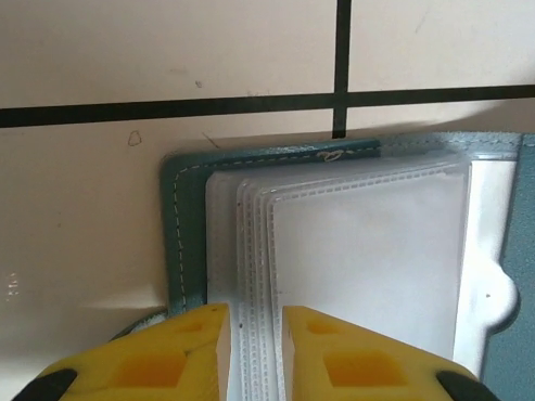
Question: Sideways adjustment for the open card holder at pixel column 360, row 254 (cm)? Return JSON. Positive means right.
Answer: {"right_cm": 2.5}

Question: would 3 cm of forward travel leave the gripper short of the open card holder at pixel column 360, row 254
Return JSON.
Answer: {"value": false}

